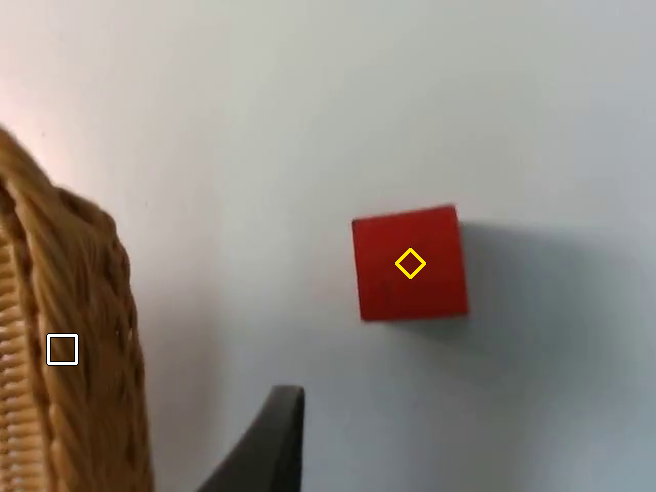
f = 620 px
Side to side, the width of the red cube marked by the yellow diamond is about 0.05 m.
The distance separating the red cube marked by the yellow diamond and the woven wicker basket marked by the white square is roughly 0.15 m.
